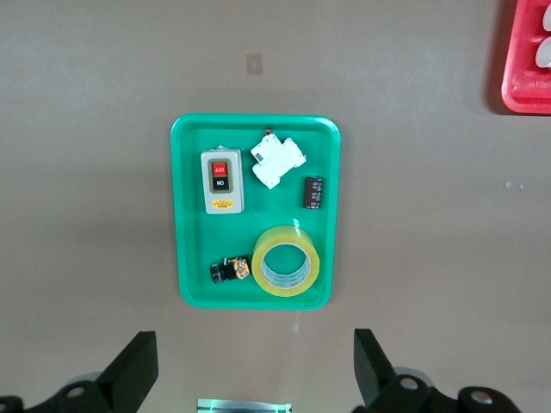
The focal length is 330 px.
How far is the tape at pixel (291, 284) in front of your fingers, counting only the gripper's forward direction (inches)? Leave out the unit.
15.2

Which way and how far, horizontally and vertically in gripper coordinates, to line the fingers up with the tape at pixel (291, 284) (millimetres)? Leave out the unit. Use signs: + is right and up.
32, -96

